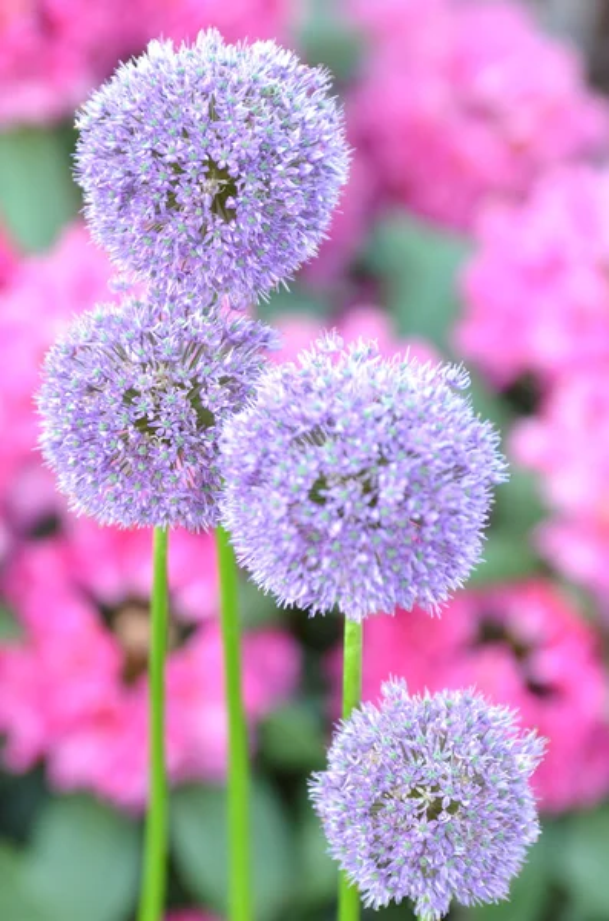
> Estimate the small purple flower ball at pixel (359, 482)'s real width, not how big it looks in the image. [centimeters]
9.5 cm
